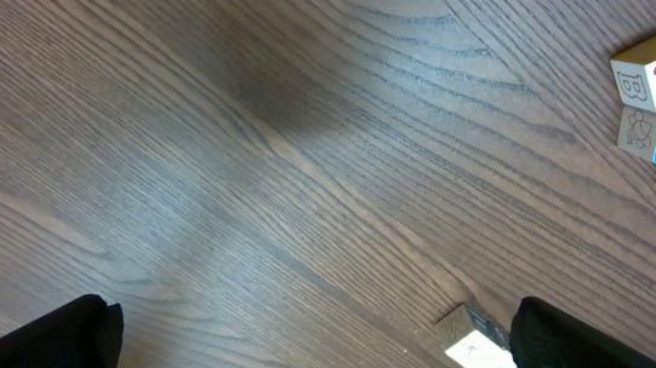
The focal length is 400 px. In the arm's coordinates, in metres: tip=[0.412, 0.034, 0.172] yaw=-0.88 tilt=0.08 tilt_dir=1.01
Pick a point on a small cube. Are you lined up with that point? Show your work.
Small cube: at (651, 65)
Going straight down, the gripper lands at: (307, 130)
Gap right in the picture ≈ 0.181 m
Gap up in the picture ≈ 0.048 m
Picture right, in the arm's axes = (cos(yaw), sin(yaw)) = (cos(-0.88), sin(-0.88)) = (0.637, -0.771)
Picture up, in the arm's axes = (-sin(yaw), cos(yaw)) = (0.771, 0.637)
Move = gap right × picture right + gap up × picture up = 0.181 × (0.637, -0.771) + 0.048 × (0.771, 0.637) = (0.152, -0.109) m
New position = tip + move = (0.412, 0.034) + (0.152, -0.109) = (0.564, -0.075) m
Distance to move = √(0.152² + (-0.109)²) = 0.187 m
Lined up (within 0.02 m)? 0.187 ≥ 0.02, so no
